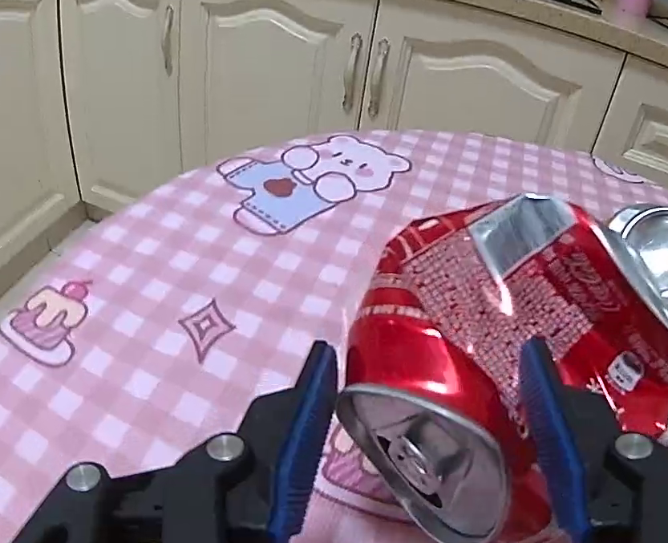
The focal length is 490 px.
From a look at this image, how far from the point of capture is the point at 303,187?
0.30 meters

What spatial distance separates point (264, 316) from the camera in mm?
221

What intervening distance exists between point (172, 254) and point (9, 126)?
3.443 feet

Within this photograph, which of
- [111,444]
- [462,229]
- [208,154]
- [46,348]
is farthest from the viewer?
[208,154]

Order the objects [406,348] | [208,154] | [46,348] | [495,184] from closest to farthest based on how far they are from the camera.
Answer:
[406,348]
[46,348]
[495,184]
[208,154]

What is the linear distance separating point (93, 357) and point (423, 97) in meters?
0.71

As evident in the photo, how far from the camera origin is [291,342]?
0.693 feet

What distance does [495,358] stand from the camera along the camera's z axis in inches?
4.13

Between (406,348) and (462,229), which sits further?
(462,229)

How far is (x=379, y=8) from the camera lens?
0.71 m

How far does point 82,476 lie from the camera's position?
0.243 feet

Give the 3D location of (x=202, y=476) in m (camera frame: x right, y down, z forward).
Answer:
(-0.023, 0.034, 0.075)

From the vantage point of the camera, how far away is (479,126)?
0.77 m

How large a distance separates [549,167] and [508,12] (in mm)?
426

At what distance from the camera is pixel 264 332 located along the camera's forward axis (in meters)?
0.21

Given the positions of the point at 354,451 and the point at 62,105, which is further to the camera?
the point at 62,105

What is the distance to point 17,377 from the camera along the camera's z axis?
17.7cm

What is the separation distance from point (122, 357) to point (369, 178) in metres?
0.19

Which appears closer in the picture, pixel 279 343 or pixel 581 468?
pixel 581 468

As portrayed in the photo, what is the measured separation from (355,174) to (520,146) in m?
0.16

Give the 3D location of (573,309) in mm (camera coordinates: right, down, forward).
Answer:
(60, 11, 114)

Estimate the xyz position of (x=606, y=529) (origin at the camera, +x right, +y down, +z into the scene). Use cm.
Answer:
(3.8, 4.0, 5.9)

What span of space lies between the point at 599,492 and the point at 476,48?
757mm
